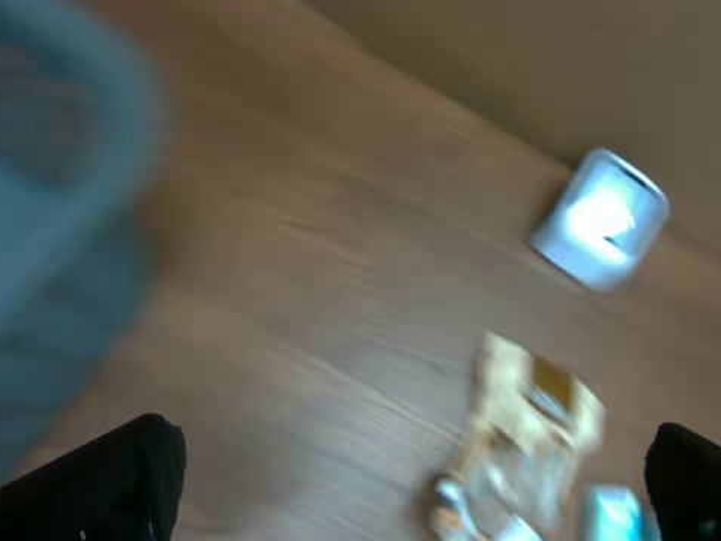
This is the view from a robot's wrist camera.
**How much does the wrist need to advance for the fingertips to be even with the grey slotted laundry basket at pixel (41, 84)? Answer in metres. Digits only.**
0.231

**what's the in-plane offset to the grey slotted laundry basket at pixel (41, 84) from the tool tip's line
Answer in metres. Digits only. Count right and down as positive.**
-0.217, -0.046

